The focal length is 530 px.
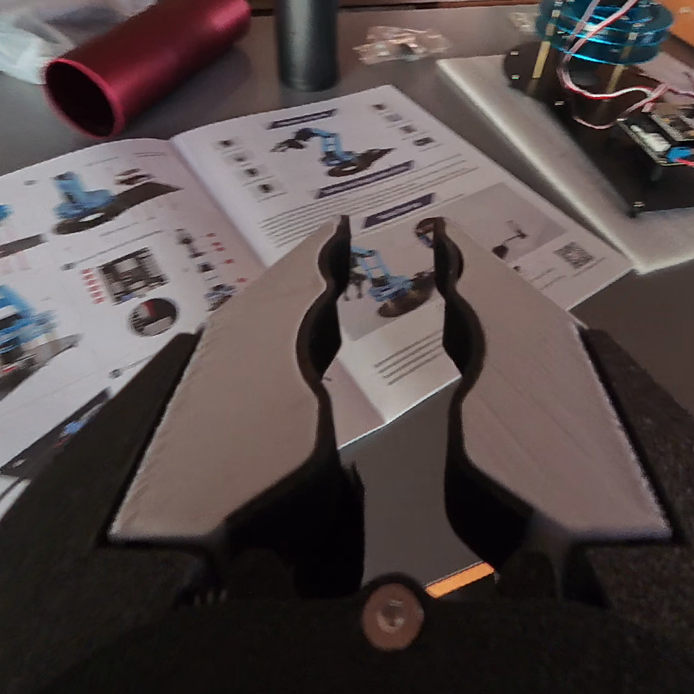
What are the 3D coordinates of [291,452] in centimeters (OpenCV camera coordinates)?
(-0.7, 1.4, 7.6)

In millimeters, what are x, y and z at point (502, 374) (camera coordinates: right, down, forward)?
(25, 4, 85)

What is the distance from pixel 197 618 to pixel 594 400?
0.059m

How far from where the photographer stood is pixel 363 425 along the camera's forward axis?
0.267 meters

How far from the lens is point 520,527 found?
6.9 cm

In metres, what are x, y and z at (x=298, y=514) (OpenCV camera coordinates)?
(-0.006, 0.021, 0.074)

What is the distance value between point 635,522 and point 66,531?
0.223 feet

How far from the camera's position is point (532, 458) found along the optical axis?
7.2cm

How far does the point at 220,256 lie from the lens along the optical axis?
32.7 cm

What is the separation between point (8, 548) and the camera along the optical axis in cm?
6.9

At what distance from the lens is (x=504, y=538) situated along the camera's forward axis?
2.91 inches

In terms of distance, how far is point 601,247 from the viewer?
1.140 ft

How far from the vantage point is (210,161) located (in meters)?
0.385

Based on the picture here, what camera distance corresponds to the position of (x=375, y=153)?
40.7cm

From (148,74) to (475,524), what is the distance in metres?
0.427
